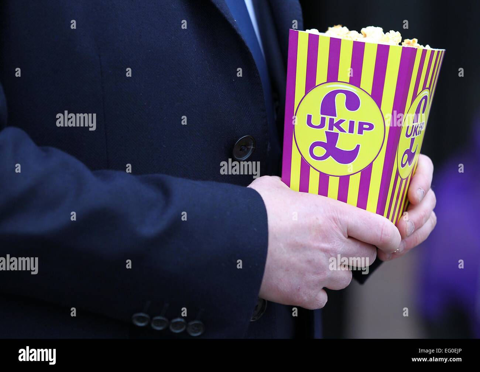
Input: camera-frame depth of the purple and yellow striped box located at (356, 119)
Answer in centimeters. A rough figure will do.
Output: 56
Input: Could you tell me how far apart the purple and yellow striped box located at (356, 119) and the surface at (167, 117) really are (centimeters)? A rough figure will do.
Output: 15
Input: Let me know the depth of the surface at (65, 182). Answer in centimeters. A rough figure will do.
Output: 51
